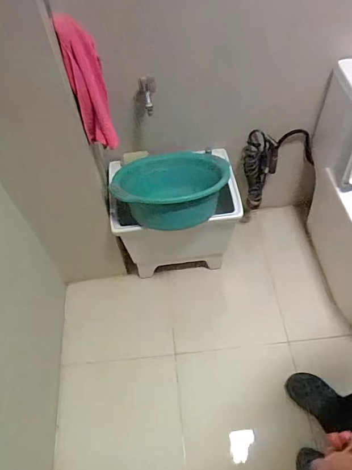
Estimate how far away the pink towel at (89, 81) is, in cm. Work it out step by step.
Edge pixels: (69, 16), (106, 147)
Physical size ≈ 31.3 cm
Size in pixels = √((106 − 69)² + (147 − 16)²) = 136 px
Focal length ≈ 360 px
Depth = focal length × physical size ÷ size in pixels = 360 × 31.3 ÷ 136 = 82.9 cm
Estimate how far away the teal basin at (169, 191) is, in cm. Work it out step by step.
Edge pixels: (109, 183), (227, 183)
Physical size ≈ 35.2 cm
Size in pixels = 227 − 109 = 118 px
Depth = focal length × physical size ÷ size in pixels = 360 × 35.2 ÷ 118 = 107.4 cm
